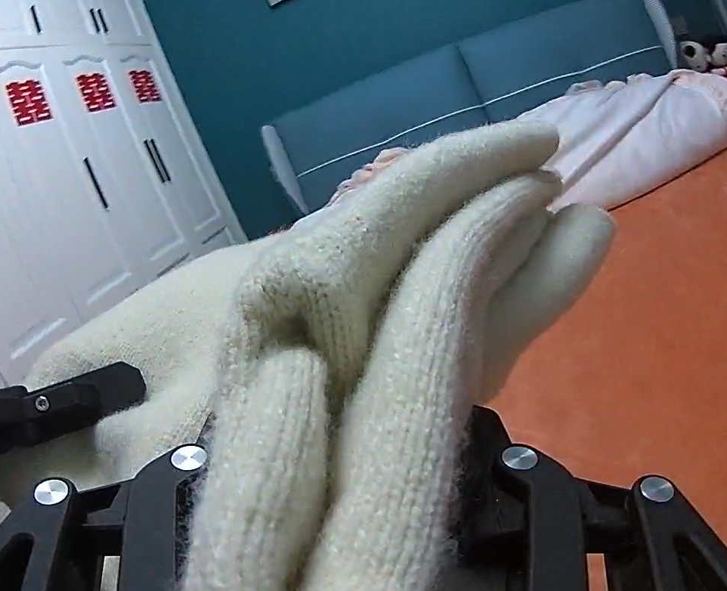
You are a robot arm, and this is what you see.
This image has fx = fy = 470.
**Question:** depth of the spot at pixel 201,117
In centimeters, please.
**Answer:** 220.2

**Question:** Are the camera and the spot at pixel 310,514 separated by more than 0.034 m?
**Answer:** yes

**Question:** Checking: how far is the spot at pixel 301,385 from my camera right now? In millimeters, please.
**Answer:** 84

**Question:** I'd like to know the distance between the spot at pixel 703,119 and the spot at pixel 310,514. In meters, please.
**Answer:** 1.524

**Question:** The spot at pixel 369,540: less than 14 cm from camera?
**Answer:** yes

